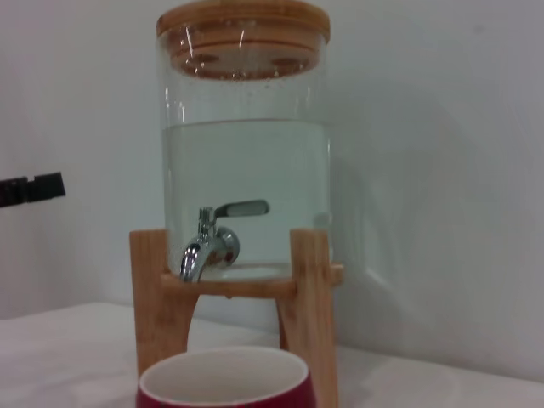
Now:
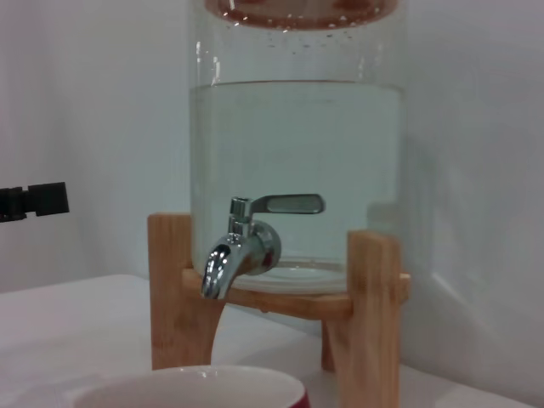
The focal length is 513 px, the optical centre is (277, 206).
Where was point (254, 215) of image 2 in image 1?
[217, 220]
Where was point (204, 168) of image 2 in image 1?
[176, 189]
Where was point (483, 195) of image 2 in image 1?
[397, 202]
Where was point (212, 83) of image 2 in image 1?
[179, 124]
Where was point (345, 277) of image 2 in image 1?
[290, 265]
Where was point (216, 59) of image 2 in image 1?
[181, 104]
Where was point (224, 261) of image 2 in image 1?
[196, 255]
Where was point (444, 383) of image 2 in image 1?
[379, 358]
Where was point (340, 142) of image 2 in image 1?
[280, 163]
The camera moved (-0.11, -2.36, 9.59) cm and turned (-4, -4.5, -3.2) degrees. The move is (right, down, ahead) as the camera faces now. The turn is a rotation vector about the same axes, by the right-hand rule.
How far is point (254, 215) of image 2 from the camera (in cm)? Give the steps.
Match in image 1: (217, 220)
Lens distortion: small
Corrected for the turn = (217, 220) rotated by (4, 4.5, 3.2) degrees = (258, 182)
Disparity in y = 182 - 215 = -33 px
Pixels from centre = 182 - 206 = -24 px
Depth = (focal length * move down - pixels from centre * move ahead) / disparity = (513 * (-2.36) - (-24) * 9.59) / (-33) = (-1210.68 - (-230.16)) / (-33) = -980.52 / (-33) = 29.7 cm
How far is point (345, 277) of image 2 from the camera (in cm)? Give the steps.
Match in image 1: (290, 265)
Lens distortion: small
Corrected for the turn = (290, 265) rotated by (4, 4.5, 3.2) degrees = (328, 231)
Disparity in y = 231 - 277 = -46 px
Pixels from centre = 231 - 206 = 25 px
Depth = (focal length * move down - pixels from centre * move ahead) / disparity = (513 * (-2.36) - 25 * 9.59) / (-46) = (-1210.68 - 239.75) / (-46) = -1450.43 / (-46) = 31.5 cm
